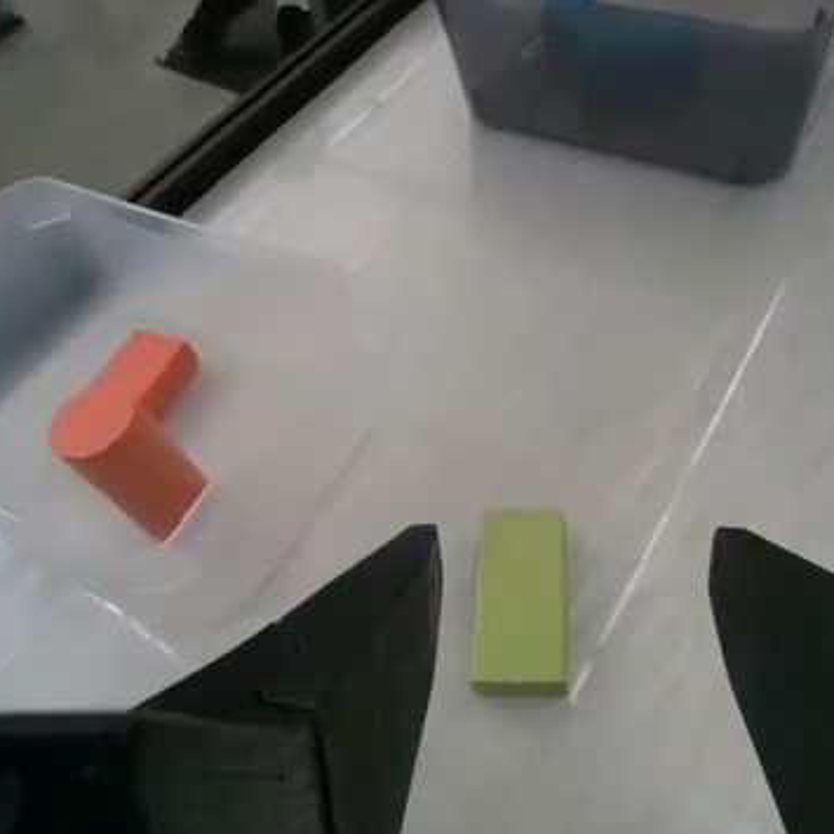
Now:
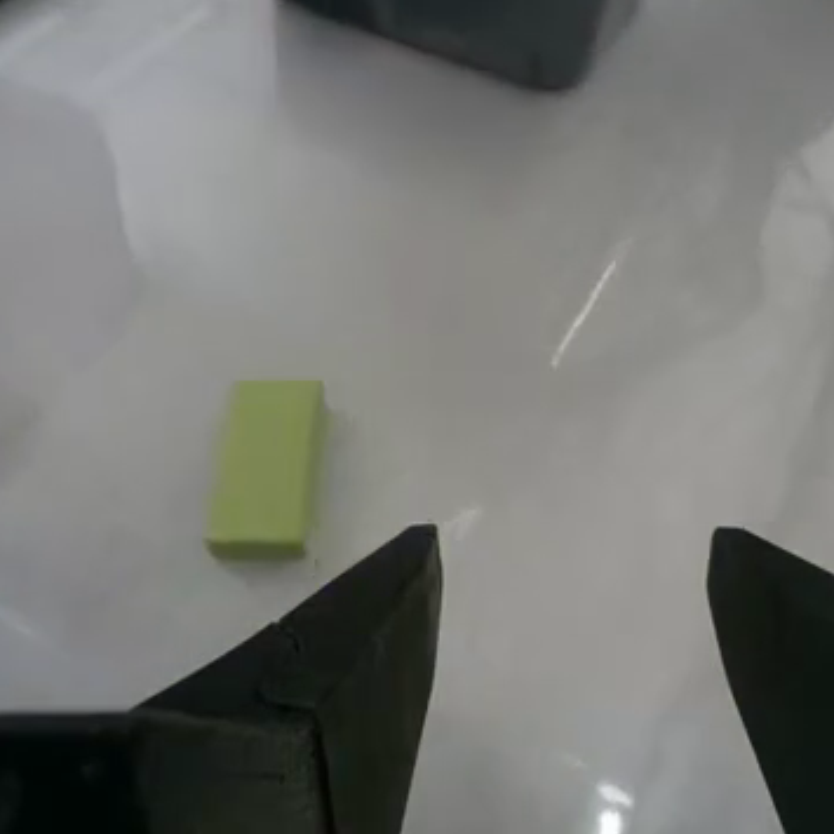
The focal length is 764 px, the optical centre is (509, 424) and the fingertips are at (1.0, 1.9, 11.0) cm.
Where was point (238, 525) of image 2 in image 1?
[501, 665]
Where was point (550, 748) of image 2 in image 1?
out of view
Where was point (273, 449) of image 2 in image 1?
[527, 585]
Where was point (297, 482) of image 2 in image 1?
[555, 620]
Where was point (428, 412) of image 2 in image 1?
[669, 535]
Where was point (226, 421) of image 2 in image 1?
[480, 556]
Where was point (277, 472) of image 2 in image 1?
[534, 609]
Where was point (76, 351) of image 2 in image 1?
[334, 484]
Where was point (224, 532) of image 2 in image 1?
[488, 673]
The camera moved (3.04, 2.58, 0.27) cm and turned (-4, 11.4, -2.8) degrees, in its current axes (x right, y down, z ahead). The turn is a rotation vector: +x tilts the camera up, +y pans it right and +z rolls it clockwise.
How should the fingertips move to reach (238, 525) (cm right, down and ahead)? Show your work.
Match in image 1: (501, 665)
Lens distortion: small
Without the rotation = (501, 665) rotated by (4, -11.4, 2.8) degrees = (338, 608)
Parallax in x = 338 − 238 = 100 px
Pixels from centre = 338 − 509 = -171 px
Depth = (focal length × move right − pixels from centre × move ahead) / parallax = (764 × 3.04 − (-171) × 0.27) / 100 = (2322.56 − (-46.17)) / 100 = 2368.73 / 100 = 23.7 cm
Right of the camera = (x − centre x) × depth / focal length = (238 − 509) × 23.7 / 764 = -8.4 cm
Down from the camera = (y − centre y) × depth / focal length = (525 − 424) × 23.7 / 764 = 3.1 cm
Offset = (right, down, depth) − fingertips = (-8.4, 3.1, 23.7) − (1.0, 1.9, 11.0) = (-9.4, 1.2, 12.7) cm
Would closing now pinch that exact spot? no
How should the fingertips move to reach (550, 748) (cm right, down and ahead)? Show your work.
Match in image 1: out of view, so can't triangulate
Depth ≈ 22.0 cm
Right of the camera = (x − centre x) × depth / focal length = (550 − 509) × 22.0 / 764 = 1.2 cm
Down from the camera = (y − centre y) × depth / focal length = (748 − 424) × 22.0 / 764 = 9.3 cm
Offset = (right, down, depth) − fingertips = (1.2, 9.3, 22.0) − (1.0, 1.9, 11.0) = (0.2, 7.4, 11.0) cm
Would closing now pinch that exact spot? no
